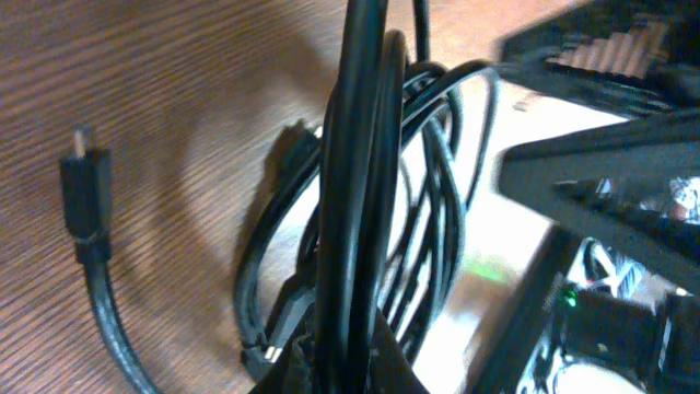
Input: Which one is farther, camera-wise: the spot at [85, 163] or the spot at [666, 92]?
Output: spot at [666, 92]
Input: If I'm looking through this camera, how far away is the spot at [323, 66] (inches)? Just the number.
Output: 6.0
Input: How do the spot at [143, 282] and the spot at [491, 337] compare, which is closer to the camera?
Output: spot at [143, 282]
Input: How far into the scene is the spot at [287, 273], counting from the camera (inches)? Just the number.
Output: 6.0
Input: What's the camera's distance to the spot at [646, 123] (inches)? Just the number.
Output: 3.0
